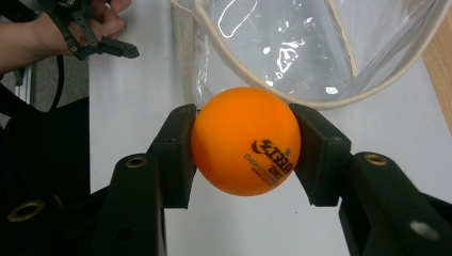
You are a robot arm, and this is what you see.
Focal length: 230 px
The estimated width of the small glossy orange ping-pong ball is 42 mm.
